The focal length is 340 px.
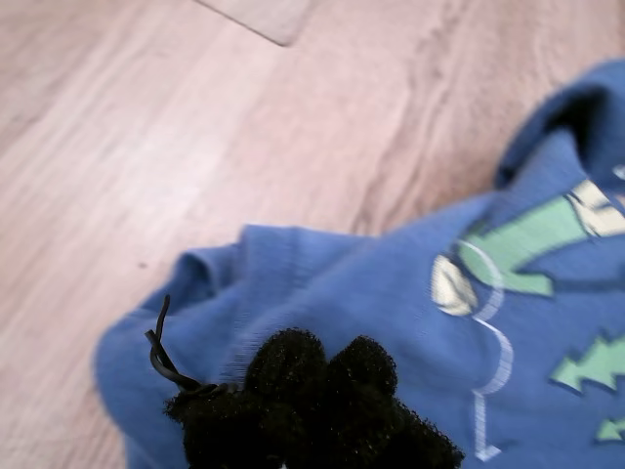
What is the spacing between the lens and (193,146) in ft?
0.45

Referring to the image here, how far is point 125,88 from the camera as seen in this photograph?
137 millimetres

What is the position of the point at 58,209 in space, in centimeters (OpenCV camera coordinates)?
(-8.7, -0.7, 11.5)

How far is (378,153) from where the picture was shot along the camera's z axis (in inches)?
6.32

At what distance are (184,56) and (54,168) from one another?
0.07 metres

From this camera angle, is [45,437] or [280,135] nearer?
[45,437]

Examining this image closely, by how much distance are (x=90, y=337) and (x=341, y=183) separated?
0.11 metres

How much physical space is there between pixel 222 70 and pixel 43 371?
0.13 m

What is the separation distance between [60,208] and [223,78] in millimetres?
84

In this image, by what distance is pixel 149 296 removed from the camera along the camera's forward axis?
0.370 feet

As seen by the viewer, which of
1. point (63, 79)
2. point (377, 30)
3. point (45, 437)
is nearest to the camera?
point (45, 437)

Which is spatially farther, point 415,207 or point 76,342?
point 415,207

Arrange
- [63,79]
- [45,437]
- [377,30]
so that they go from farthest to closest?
[377,30], [63,79], [45,437]

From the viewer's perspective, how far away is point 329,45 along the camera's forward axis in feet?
0.57

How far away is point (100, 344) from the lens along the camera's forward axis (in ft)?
0.35

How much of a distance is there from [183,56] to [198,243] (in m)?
0.09

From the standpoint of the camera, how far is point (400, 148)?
165 millimetres

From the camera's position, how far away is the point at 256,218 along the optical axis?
13.5cm

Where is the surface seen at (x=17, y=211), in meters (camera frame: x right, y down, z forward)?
(-0.098, -0.006, 0.111)

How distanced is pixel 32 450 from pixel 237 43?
0.555ft

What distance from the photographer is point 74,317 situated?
106mm

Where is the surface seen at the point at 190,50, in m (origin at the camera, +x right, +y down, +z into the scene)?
(-0.055, -0.080, 0.151)

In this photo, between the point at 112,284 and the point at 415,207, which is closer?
the point at 112,284
